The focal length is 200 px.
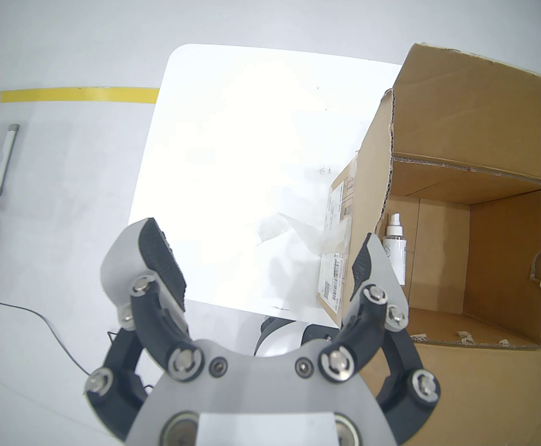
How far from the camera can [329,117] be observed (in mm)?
431

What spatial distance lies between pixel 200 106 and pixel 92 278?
1147 millimetres

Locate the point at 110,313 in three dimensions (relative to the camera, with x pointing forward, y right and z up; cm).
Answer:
(103.2, -82.1, -47.9)

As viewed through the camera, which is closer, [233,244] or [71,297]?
[233,244]

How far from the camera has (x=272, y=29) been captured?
1110 mm

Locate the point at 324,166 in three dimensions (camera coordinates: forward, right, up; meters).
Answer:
(0.424, 0.128, 0.122)

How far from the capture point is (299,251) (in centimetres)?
41.3

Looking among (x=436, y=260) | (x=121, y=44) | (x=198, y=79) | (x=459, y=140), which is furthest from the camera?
(x=121, y=44)

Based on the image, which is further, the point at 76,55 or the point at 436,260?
the point at 76,55

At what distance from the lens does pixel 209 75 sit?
45.7cm

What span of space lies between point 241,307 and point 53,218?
1.379m

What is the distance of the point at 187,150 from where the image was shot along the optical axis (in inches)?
17.47

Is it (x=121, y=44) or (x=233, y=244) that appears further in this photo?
(x=121, y=44)

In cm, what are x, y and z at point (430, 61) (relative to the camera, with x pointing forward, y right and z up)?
(16.3, 14.9, 14.5)

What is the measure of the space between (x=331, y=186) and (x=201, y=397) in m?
0.419

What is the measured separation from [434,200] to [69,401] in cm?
187.1

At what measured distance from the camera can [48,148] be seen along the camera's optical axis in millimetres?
1141

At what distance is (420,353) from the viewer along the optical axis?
22.3 centimetres

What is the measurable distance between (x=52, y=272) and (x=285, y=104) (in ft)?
4.920

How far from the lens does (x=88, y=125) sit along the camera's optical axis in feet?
3.766

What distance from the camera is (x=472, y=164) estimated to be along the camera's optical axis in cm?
24.5

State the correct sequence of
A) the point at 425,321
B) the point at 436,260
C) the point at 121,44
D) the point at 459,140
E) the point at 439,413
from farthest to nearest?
1. the point at 121,44
2. the point at 436,260
3. the point at 425,321
4. the point at 459,140
5. the point at 439,413

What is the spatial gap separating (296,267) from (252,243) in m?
0.103
